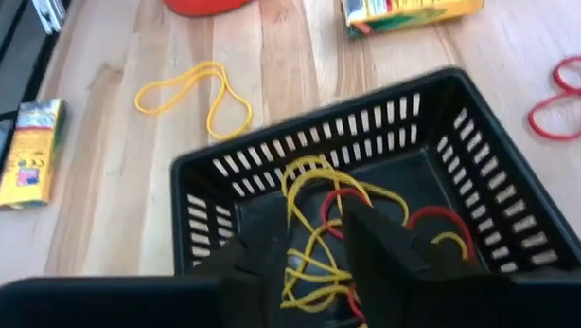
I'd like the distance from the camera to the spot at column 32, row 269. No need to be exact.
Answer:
About 22 cm from the camera.
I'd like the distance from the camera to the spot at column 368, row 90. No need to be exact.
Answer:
About 22 cm from the camera.
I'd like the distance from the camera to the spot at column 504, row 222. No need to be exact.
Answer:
About 14 cm from the camera.
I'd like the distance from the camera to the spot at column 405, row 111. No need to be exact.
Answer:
About 17 cm from the camera.
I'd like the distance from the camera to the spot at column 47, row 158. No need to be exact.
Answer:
About 25 cm from the camera.
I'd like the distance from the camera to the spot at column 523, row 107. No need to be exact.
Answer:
About 19 cm from the camera.
